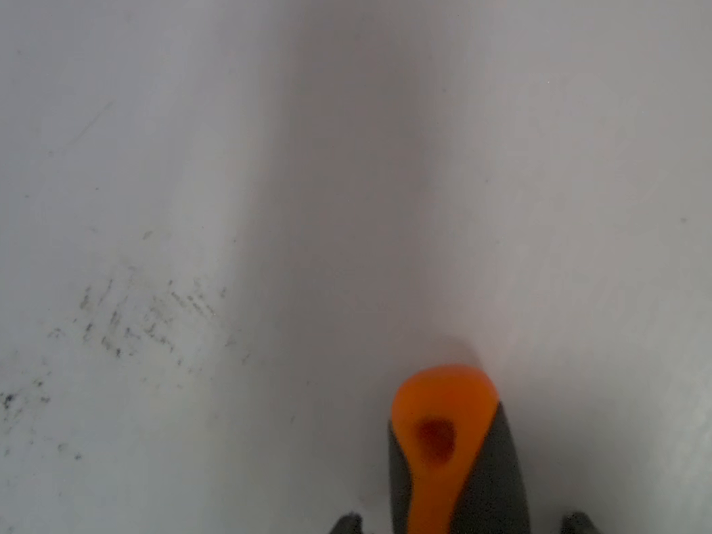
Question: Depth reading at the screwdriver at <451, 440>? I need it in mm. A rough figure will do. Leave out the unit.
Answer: 74

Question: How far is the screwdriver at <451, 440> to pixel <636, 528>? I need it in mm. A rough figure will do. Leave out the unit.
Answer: 46

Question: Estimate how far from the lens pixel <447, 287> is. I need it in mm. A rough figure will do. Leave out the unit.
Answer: 97

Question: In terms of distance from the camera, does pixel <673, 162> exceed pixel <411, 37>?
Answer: no

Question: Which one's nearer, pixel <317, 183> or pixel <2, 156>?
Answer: pixel <317, 183>

